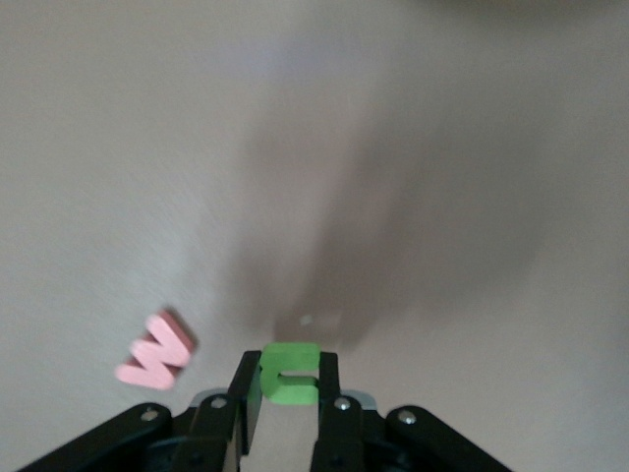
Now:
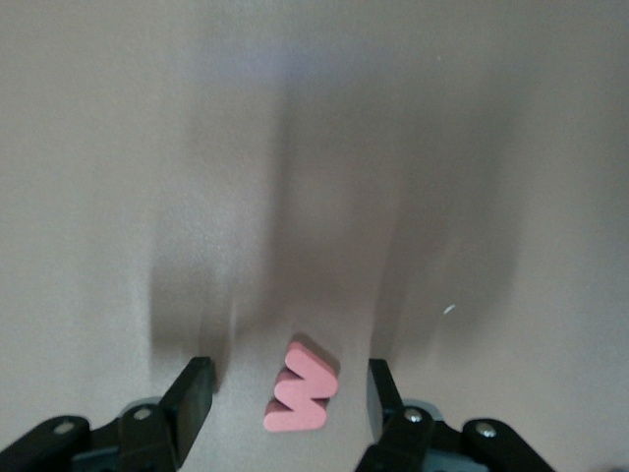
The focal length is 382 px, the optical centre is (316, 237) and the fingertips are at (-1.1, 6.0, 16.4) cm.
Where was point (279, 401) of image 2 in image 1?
[134, 358]
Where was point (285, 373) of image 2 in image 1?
[145, 335]
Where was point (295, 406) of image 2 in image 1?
[147, 365]
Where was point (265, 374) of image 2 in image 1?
[131, 332]
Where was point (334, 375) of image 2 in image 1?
[189, 348]
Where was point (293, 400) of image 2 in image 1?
[147, 360]
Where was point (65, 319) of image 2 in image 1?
out of view
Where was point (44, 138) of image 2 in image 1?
out of view
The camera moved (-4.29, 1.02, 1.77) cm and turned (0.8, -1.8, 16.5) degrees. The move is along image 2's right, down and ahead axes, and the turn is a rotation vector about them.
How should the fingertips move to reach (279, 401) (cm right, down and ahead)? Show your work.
Match in image 1: (134, 358)
Lens distortion: small
With the camera's turn undone = (134, 358) rotated by (-0.8, 1.8, -16.5) degrees = (189, 407)
Shift in x = 189 - 279 = -90 px
Pixels from centre = 189 - 316 = -127 px
Depth = (focal length · move right - pixels from centre · move ahead) / shift = (382 · (-4.29) - (-127) · 1.77) / (-90) = (-1638.78 - (-224.79)) / (-90) = -1413.99 / (-90) = 15.7 cm
Right of the camera = (x - centre x) · depth / focal length = (279 - 316) · 15.7 / 382 = -1.5 cm
Down from the camera = (y - centre y) · depth / focal length = (401 - 237) · 15.7 / 382 = 6.7 cm
From the fingertips = (right, down, depth) - fingertips = (-1.5, 6.7, 15.7) - (-1.1, 6.0, 16.4) = (-0.4, 0.7, -0.7) cm
Would the fingertips close on that exact spot? yes
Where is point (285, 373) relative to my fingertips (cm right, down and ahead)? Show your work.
Match in image 1: (145, 335)
Lens distortion: small
With the camera's turn undone = (145, 335) rotated by (-0.8, 1.8, -16.5) degrees = (193, 382)
Shift in x = 193 - 285 = -92 px
Pixels from centre = 193 - 316 = -123 px
Depth = (focal length · move right - pixels from centre · move ahead) / shift = (382 · (-4.29) - (-123) · 1.77) / (-92) = (-1638.78 - (-217.71)) / (-92) = -1421.07 / (-92) = 15.4 cm
Right of the camera = (x - centre x) · depth / focal length = (285 - 316) · 15.4 / 382 = -1.2 cm
Down from the camera = (y - centre y) · depth / focal length = (373 - 237) · 15.4 / 382 = 5.5 cm
From the fingertips = (right, down, depth) - fingertips = (-1.2, 5.5, 15.4) - (-1.1, 6.0, 16.4) = (-0.1, -0.5, -1.0) cm
Would the fingertips close on that exact spot? yes
